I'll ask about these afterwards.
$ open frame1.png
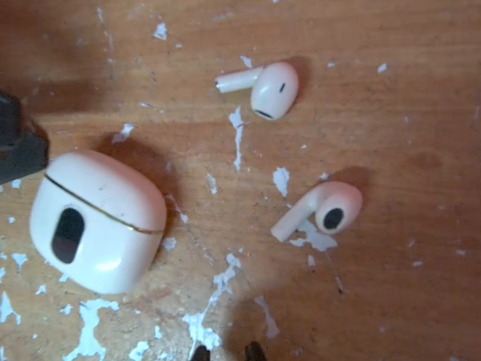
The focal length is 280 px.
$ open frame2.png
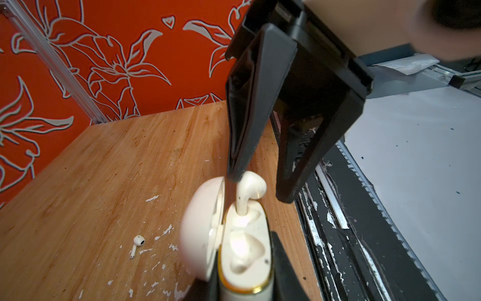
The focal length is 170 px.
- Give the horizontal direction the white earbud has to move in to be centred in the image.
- right
